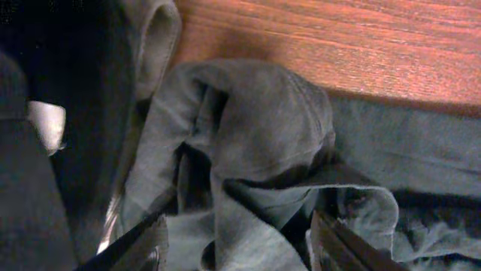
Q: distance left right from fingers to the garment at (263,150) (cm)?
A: right: 1.1 cm
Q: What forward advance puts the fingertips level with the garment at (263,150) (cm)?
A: 2.7 cm
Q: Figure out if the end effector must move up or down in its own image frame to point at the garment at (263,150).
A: up
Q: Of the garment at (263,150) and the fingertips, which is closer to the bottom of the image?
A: the fingertips
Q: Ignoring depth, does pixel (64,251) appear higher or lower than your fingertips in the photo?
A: lower
